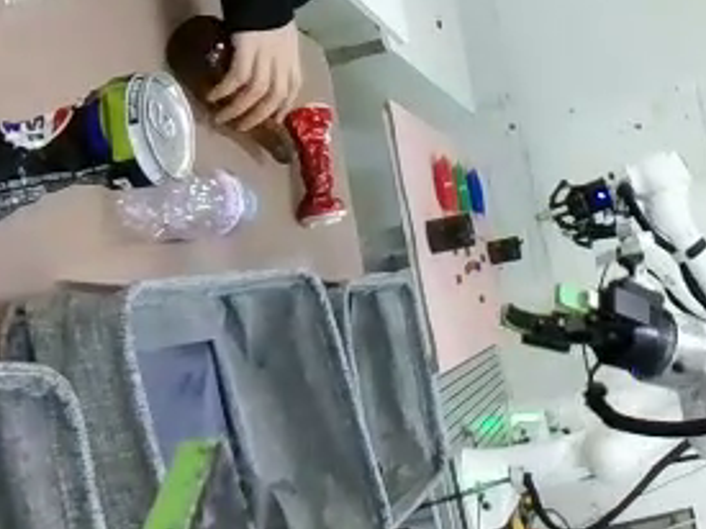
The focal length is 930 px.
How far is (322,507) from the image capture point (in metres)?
0.710

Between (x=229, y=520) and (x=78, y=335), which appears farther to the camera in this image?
(x=78, y=335)

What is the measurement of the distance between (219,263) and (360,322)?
30.4cm

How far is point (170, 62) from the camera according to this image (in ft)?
2.437

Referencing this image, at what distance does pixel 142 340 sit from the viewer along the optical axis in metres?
0.598

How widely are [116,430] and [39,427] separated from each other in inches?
1.75

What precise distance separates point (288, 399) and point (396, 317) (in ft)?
1.065

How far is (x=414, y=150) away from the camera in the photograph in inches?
82.90

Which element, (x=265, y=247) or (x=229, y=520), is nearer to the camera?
(x=229, y=520)

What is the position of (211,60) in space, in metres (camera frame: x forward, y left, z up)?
(0.767, 0.121, 0.170)

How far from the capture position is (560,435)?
2113 millimetres

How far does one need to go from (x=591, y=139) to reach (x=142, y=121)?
10.415 feet

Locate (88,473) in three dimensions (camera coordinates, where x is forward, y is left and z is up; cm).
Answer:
(41.1, 12.2, -9.6)

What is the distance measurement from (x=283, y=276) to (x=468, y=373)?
173.6 cm

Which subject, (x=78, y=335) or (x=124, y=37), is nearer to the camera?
(x=78, y=335)

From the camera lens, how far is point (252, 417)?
71.3 cm

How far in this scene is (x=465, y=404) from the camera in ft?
7.309

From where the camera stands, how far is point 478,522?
1980mm

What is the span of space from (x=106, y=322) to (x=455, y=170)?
6.874ft

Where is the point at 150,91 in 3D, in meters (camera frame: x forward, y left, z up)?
(0.434, 0.098, 0.081)

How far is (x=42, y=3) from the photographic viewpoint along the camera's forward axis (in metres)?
0.571

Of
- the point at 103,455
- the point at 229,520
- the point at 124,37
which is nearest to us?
the point at 229,520

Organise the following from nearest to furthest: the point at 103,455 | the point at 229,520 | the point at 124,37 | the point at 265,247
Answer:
the point at 229,520
the point at 103,455
the point at 124,37
the point at 265,247
